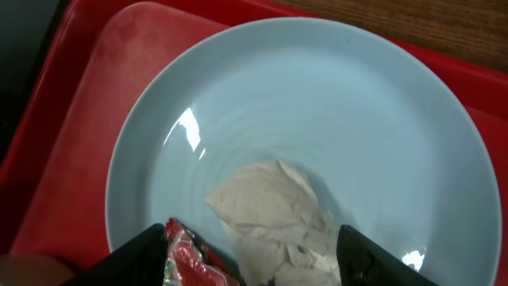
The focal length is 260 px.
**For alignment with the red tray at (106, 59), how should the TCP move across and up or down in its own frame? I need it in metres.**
left: 0.097; up: 0.050

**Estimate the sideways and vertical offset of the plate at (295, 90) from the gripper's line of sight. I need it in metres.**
right: 0.024; up: 0.038

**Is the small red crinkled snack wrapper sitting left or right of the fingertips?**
left

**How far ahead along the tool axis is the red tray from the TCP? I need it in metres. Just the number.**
0.105

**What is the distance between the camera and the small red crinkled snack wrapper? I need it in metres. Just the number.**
0.135

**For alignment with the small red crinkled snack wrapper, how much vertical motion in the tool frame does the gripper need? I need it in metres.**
down: 0.046

